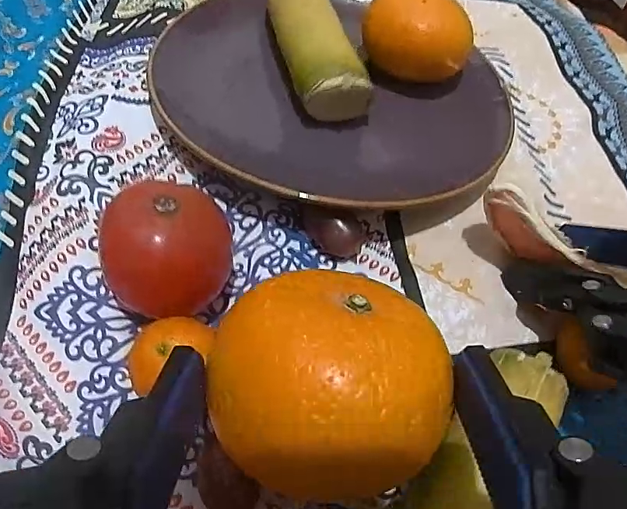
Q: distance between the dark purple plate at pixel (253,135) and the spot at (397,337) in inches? 5.3
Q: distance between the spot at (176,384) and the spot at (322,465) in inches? 1.4
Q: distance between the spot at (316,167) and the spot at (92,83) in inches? 5.1
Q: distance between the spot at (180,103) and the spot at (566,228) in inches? 7.9
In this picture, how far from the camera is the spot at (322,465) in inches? 3.8
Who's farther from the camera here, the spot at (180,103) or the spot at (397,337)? spot at (180,103)
